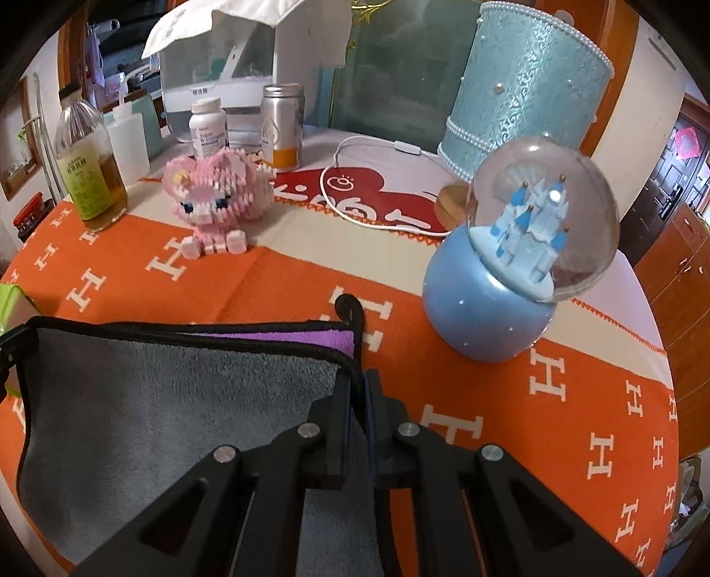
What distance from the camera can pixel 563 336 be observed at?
0.211 m

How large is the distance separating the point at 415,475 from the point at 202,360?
0.438ft

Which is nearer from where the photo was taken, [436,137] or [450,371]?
[450,371]

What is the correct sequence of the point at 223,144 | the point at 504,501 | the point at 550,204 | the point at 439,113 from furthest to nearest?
the point at 439,113 → the point at 223,144 → the point at 550,204 → the point at 504,501

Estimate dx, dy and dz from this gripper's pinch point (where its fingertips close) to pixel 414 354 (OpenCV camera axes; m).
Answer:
(0.039, -0.002, 0.054)

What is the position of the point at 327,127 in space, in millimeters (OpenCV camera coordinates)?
(-56, -346, 445)

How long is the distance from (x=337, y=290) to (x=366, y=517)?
0.156 metres

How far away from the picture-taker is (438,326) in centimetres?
18.1

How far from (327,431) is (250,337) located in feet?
0.351

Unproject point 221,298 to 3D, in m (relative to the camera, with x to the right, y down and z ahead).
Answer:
(-0.102, -0.005, 0.187)

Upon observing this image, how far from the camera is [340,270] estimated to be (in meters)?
0.218

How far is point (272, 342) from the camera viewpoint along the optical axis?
146mm

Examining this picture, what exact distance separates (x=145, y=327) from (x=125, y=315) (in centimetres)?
3.8

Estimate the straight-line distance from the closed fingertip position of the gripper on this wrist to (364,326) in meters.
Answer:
0.063

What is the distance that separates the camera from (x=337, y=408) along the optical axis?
86mm

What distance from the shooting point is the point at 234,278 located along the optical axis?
7.85 inches

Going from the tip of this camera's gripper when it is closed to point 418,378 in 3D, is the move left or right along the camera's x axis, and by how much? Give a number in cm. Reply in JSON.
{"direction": "right", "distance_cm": 4.0}

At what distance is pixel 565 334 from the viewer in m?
0.213

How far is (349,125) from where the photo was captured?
0.457 m

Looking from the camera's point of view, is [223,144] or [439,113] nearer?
[223,144]

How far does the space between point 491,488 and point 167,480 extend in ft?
0.494

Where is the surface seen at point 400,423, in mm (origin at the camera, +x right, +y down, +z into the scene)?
(14, 38, 80)

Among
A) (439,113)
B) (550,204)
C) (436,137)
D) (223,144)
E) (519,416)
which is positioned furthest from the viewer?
(436,137)

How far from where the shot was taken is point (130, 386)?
119 mm

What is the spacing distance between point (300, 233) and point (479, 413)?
0.682ft

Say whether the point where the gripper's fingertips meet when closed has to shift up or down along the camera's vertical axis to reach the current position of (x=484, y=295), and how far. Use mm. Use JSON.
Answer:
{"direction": "up", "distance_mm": 42}

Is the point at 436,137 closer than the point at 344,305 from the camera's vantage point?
No
